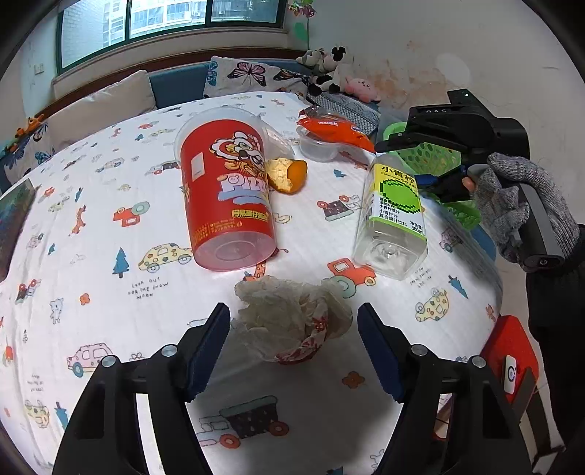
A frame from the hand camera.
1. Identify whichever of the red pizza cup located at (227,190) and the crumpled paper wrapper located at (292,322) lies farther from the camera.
The red pizza cup.
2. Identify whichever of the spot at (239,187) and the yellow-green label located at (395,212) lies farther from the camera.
The yellow-green label located at (395,212).
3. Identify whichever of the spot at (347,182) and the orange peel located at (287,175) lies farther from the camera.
The spot at (347,182).
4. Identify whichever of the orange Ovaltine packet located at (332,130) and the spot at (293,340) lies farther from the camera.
The orange Ovaltine packet located at (332,130).
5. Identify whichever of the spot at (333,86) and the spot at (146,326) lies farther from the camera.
The spot at (333,86).
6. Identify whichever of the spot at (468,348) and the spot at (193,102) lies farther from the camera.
The spot at (193,102).
